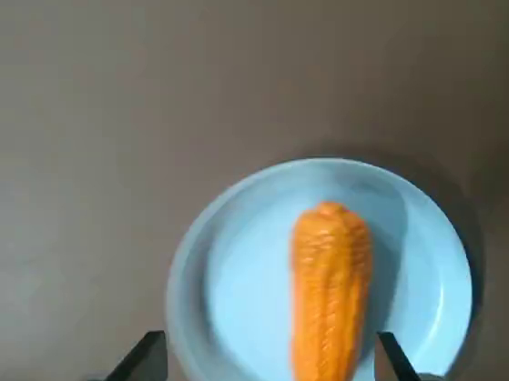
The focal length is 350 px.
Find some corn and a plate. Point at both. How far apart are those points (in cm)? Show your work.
Corn: at (330, 301), depth ≈ 17.8 cm
Plate: at (428, 274), depth ≈ 21.8 cm
Offset in the image plane ≈ 6.6 cm
Depth offset = 21.8 - 17.8 = 4.0 cm
Straight-line distance = √(offset in the image plane² + depth offset²) = √(6.6² + 4.0²) = 7.7 cm
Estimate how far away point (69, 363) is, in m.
0.227
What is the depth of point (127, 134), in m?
0.199
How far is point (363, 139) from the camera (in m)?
0.204
